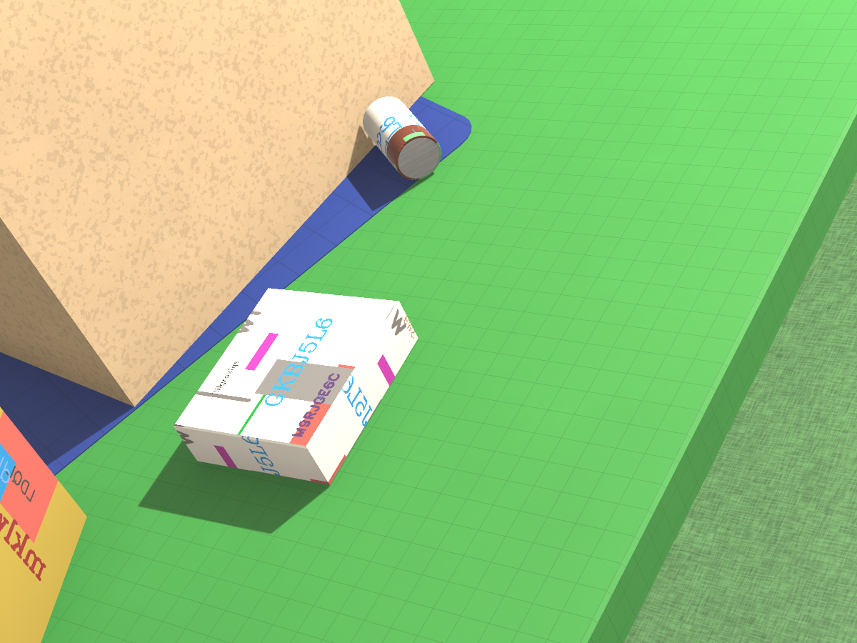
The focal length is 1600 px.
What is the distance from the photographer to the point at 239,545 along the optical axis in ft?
2.32

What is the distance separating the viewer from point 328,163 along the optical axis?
865 mm

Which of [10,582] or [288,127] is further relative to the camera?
[288,127]

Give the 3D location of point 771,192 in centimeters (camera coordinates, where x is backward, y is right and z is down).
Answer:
(-74.6, 16.0, -6.0)

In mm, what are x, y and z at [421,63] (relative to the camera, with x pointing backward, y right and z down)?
(-902, -4, -145)

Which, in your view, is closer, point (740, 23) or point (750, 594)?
point (740, 23)

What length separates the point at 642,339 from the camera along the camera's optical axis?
0.71 m

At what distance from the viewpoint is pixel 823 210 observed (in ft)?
2.45

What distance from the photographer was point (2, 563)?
0.69 metres

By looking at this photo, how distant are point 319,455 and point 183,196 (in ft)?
0.55

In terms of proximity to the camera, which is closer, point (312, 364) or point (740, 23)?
point (312, 364)

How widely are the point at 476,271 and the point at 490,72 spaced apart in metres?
0.17

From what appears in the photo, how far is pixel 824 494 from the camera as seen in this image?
1.53 meters

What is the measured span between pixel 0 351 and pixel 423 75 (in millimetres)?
280

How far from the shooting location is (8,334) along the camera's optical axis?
84.3 centimetres

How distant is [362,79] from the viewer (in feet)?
2.85

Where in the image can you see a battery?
(401, 138)

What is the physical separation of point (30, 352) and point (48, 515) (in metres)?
0.14
